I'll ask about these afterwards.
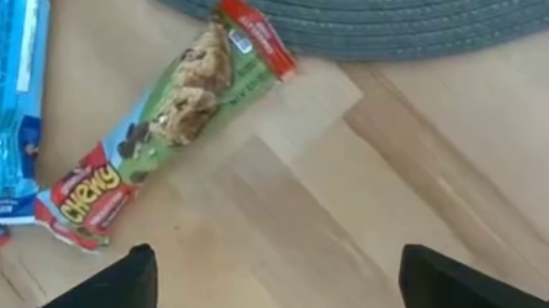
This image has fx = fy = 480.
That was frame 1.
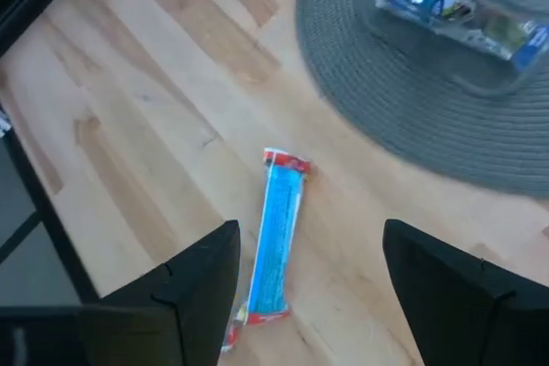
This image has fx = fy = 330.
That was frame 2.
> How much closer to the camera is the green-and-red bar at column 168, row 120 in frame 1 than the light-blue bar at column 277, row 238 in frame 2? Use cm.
5.5 cm
